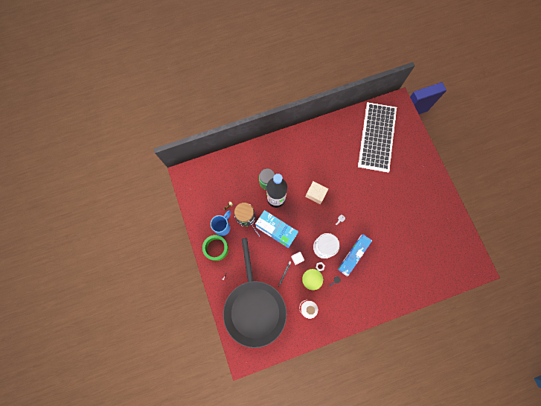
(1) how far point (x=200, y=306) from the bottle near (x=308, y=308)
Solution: approx. 1.09 meters
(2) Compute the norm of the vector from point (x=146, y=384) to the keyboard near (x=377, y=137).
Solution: approx. 1.85 meters
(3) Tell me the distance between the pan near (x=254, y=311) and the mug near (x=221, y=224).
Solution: approx. 0.37 meters
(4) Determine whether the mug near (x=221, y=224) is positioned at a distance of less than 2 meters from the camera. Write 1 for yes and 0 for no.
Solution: 1
